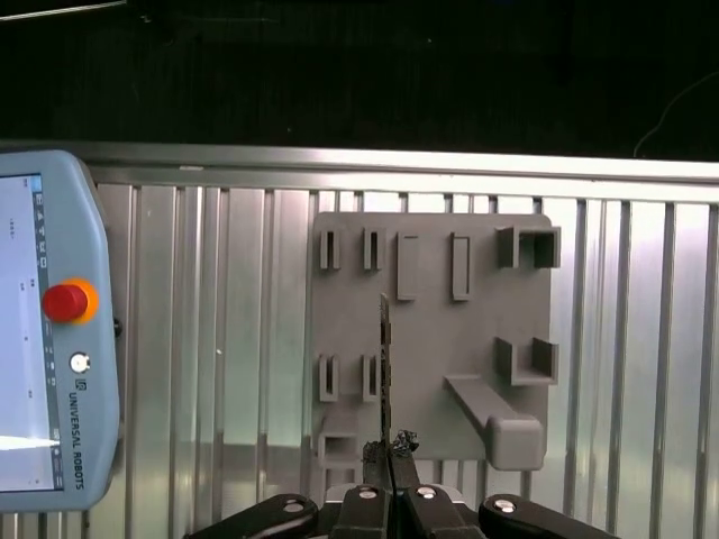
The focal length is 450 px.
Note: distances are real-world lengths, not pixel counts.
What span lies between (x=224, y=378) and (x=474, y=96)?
103.6 centimetres

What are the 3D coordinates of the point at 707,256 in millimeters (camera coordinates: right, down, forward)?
(312, -17, 393)

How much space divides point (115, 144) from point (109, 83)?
0.966 m

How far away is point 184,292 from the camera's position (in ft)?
1.293

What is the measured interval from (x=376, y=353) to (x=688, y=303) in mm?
282

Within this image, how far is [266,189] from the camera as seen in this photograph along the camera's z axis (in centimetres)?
39.4

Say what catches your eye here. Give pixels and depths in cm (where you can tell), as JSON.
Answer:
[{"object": "tabletop", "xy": [224, 336], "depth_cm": 39.5}, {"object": "ram", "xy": [384, 361]}, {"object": "grey fixture", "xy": [433, 327], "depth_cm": 38.8}]

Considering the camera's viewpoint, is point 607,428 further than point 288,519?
Yes

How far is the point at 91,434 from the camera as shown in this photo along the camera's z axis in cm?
35.5

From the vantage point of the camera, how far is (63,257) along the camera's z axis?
0.352 metres

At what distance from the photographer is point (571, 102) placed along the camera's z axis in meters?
1.159

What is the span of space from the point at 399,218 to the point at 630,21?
47.22 inches

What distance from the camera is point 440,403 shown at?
0.390m

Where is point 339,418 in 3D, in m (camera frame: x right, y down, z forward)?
(-0.016, 0.123, 0.382)

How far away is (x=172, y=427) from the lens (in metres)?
0.398

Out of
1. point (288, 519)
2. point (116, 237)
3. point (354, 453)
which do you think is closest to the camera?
point (288, 519)

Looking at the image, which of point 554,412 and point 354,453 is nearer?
point 354,453

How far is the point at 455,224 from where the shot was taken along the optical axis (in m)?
0.386
